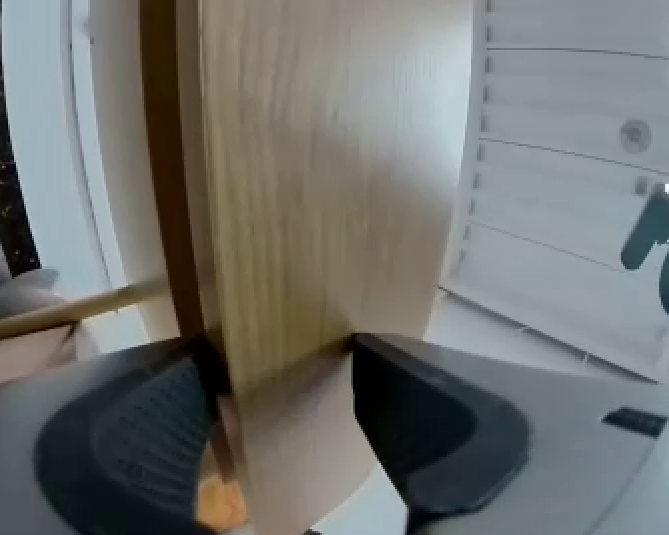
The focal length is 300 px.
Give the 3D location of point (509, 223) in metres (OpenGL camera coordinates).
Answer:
(1.390, 0.295, -2.270)

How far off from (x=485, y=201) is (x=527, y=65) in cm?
108.4

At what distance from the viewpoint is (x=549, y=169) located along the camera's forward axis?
1909mm

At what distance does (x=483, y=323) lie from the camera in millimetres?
2549

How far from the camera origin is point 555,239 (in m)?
2.06

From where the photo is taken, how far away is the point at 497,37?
1734 mm

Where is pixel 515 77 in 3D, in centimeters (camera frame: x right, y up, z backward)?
(138.3, 129.3, -179.5)

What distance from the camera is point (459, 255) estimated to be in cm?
260.0

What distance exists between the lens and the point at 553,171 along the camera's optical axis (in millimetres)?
1892

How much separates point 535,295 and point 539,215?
0.64 metres

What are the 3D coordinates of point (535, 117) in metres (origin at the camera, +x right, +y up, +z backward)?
(1.483, 0.982, -1.828)

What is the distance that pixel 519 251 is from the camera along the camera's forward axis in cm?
228.7

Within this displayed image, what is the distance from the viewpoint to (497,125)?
203.7 cm

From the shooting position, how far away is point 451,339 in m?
2.43
